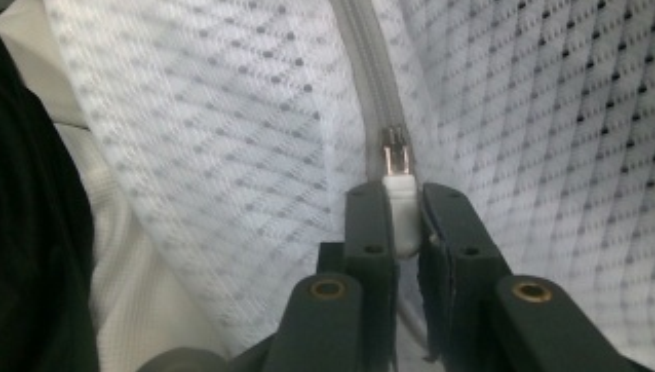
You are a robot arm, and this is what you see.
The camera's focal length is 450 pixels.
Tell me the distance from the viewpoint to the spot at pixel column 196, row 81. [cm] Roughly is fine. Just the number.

13

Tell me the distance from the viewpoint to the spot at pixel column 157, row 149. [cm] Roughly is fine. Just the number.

14

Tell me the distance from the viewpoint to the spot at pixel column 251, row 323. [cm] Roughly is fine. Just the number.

16

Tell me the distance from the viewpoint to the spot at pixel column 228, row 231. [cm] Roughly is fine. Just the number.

15

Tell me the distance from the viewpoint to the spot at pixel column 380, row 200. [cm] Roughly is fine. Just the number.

10

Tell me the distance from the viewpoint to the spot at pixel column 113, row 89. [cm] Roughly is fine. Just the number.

14

